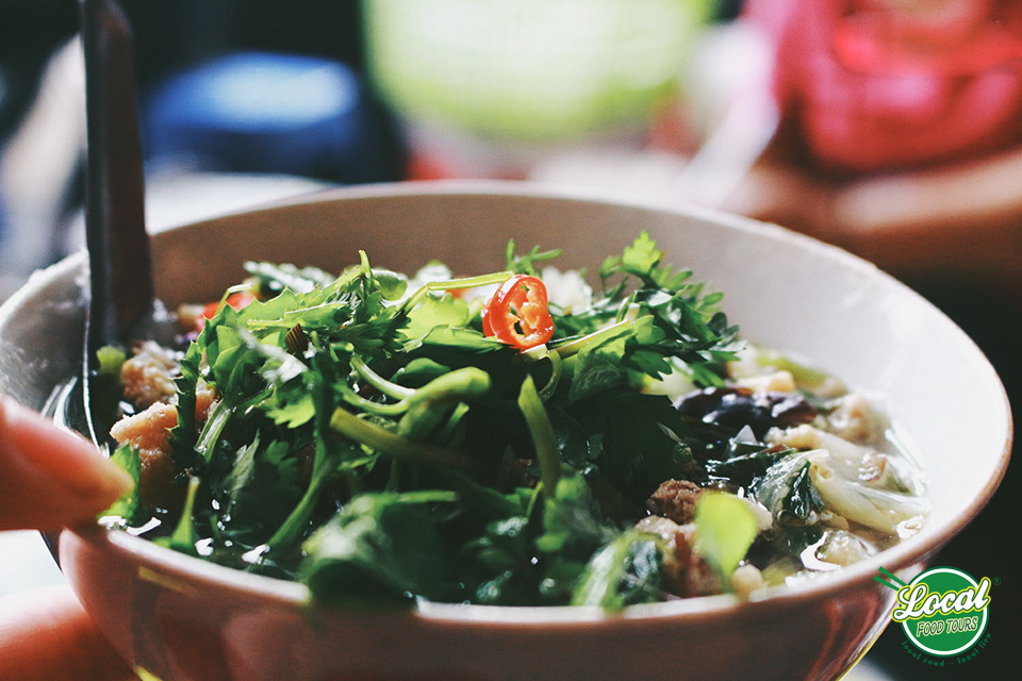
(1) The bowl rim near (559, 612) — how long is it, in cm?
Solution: 15.1 centimeters.
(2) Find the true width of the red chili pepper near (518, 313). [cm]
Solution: 1.3 centimeters.
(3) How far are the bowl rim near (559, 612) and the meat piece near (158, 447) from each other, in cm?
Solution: 8.9 centimeters.
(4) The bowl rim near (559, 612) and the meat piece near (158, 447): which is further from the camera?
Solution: The meat piece.
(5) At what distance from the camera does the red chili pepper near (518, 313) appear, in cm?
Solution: 23.9 centimeters.
